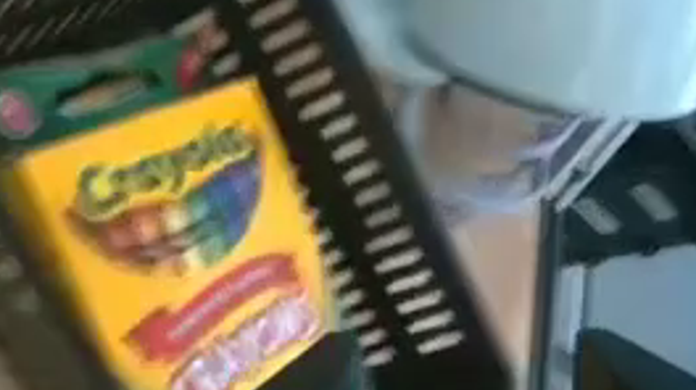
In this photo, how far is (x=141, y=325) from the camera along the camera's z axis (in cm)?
17.8

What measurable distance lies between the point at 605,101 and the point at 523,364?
0.14 m

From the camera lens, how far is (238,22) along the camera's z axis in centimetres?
22.7

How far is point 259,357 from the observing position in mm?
200

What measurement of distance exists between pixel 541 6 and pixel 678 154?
1.063 feet

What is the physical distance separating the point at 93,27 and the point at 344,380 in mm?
134

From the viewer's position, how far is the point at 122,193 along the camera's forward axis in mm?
182

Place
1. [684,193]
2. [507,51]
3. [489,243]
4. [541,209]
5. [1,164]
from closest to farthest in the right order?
[1,164] < [507,51] < [489,243] < [541,209] < [684,193]

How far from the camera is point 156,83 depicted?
0.684ft

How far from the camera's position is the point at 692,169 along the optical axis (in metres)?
0.54

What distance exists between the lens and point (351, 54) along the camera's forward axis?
0.22m

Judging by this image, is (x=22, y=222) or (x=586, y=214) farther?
(x=586, y=214)

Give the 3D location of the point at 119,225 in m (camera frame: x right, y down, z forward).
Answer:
(-0.047, 0.006, 0.180)

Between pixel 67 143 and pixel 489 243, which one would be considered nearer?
pixel 67 143

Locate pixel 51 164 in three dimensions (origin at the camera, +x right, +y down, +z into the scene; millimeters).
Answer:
(-58, -6, 172)

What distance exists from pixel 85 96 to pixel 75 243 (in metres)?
0.04

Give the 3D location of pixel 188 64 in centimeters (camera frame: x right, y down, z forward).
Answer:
(-4.0, -3.3, 21.8)

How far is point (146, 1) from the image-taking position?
0.21m

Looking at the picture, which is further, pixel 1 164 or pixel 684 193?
pixel 684 193

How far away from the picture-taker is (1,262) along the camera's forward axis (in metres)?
0.16

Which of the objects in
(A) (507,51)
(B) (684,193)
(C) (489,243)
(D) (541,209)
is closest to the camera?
(A) (507,51)

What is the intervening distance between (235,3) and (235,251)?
67 mm

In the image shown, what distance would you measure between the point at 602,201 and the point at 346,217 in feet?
1.21
